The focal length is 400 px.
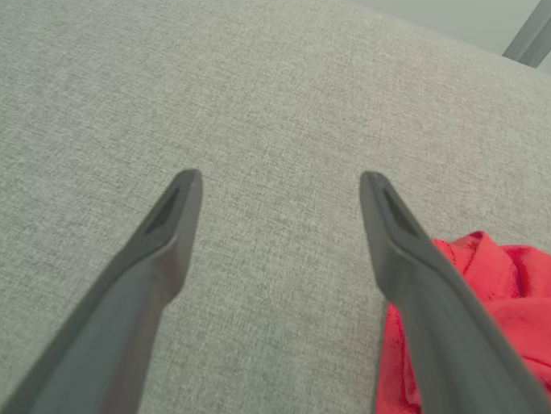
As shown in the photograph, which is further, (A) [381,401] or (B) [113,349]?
(A) [381,401]

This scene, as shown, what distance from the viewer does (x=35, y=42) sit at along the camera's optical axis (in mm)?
221

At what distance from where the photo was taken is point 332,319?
0.536 ft

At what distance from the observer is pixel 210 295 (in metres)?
0.16

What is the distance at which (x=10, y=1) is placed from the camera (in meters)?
0.24

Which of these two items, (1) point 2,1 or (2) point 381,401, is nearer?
(2) point 381,401

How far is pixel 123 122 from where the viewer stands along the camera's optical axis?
0.20 m

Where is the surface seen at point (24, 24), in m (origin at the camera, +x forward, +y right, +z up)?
(0.229, -0.158, 0.114)

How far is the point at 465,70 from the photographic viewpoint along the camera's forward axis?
1.025 feet

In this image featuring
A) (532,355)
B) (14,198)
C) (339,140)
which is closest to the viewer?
(532,355)

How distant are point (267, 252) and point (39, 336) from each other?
90 mm

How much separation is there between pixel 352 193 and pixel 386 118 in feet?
0.23

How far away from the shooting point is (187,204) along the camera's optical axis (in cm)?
9.1

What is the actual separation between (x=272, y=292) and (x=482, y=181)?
14.4 cm

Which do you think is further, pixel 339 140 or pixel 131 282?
pixel 339 140

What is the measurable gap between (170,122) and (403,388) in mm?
159

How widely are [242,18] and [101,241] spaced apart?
7.97 inches

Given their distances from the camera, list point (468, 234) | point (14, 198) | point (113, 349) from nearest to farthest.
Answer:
point (113, 349) → point (14, 198) → point (468, 234)

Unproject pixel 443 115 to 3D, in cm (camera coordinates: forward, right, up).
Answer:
(25.8, 11.3, 6.2)

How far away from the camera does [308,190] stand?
7.71 inches

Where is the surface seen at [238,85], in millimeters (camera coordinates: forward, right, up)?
(231, -22, 74)

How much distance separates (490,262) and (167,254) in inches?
5.64

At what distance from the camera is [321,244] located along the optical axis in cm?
18.1
